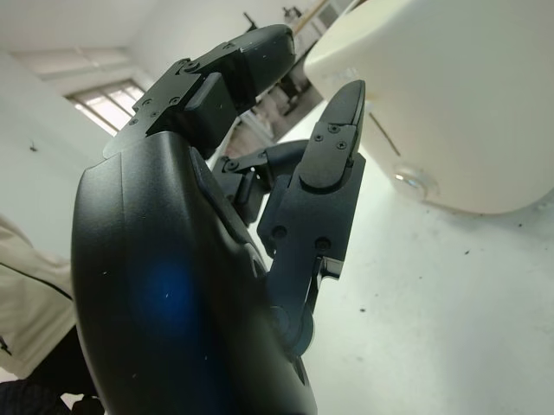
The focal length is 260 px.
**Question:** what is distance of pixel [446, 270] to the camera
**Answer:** 7.2 in

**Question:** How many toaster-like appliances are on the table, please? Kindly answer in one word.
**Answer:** One

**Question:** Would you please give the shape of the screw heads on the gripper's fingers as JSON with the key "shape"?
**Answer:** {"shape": "round"}

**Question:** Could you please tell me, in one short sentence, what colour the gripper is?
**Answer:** The gripper is black.

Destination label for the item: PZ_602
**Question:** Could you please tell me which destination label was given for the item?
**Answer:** The label is PZ_602.

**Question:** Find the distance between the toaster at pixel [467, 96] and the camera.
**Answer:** 5.2 in

